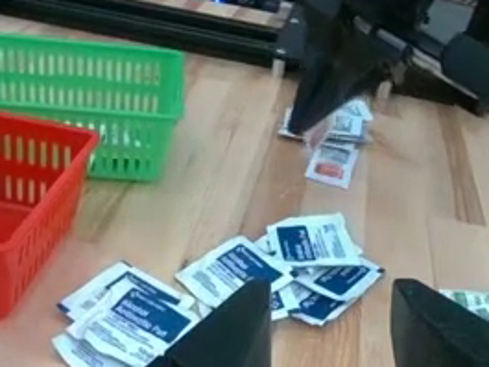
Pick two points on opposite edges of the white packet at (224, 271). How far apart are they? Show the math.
Actual size ≈ 5.4 cm
Opposite edges: (183, 283), (274, 258)
Apparent size = sqrt((274 - 183)^2 + (283 - 258)^2) = 94 px
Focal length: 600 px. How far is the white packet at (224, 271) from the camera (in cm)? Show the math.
Distance from the camera = focal length * actual size / apparent size = 600 * 5.4 / 94 = 34.5 cm
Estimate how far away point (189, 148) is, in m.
0.456
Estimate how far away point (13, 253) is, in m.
0.265
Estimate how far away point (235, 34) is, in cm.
64.8
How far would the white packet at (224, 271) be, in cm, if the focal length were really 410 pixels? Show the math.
Distance from the camera = focal length * actual size / apparent size = 410 * 5.4 / 94 = 23.6 cm
